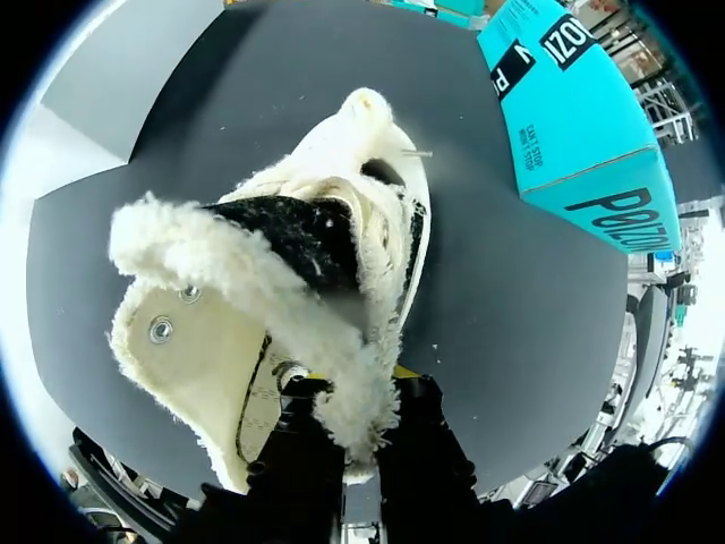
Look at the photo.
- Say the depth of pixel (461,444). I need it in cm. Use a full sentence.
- The depth of pixel (461,444) is 17 cm.
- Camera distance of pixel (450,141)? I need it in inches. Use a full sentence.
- Pixel (450,141) appears at a camera distance of 7 in.
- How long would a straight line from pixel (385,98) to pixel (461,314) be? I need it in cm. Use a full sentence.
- As the crow flies, pixel (385,98) to pixel (461,314) is 19 cm.
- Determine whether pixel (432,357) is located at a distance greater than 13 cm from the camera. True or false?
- true
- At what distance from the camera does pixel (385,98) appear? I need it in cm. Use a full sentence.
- From the lens, pixel (385,98) is about 17 cm away.
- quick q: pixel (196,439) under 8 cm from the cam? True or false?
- false
